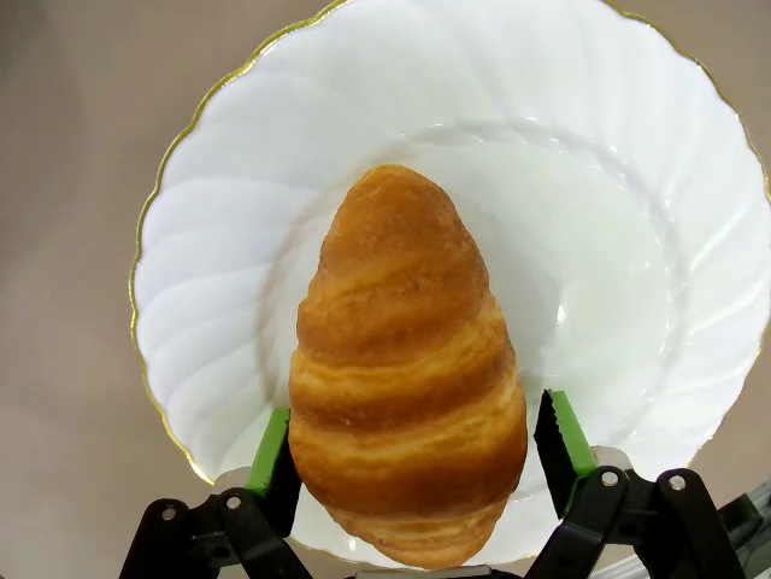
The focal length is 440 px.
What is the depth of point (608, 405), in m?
0.147
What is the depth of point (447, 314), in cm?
10.0
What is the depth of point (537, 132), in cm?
10.4
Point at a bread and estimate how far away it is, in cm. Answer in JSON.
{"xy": [402, 386], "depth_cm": 10.0}
